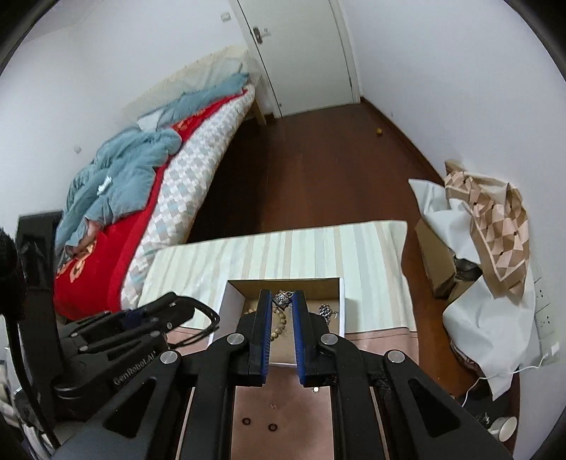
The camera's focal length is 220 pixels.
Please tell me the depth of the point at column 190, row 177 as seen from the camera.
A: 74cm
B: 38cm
A
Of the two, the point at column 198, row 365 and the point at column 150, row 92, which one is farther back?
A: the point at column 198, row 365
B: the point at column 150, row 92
B
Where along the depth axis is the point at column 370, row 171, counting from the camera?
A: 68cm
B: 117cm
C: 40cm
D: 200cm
B
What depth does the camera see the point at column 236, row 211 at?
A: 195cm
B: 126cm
B
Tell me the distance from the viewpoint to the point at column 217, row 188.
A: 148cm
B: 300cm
A
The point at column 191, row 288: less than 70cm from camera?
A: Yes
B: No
A
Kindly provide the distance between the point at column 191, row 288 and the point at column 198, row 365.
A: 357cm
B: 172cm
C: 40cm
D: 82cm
C
